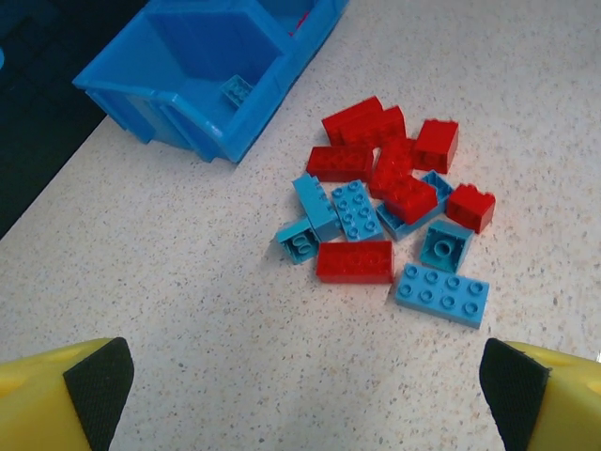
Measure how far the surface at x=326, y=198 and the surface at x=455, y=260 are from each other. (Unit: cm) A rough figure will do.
Around 13cm.
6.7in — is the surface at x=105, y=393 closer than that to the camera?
yes
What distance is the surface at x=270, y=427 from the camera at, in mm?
About 287mm.
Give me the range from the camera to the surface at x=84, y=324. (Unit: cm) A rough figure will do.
The surface at x=84, y=324 sits about 40cm away.
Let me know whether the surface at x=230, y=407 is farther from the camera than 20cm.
yes
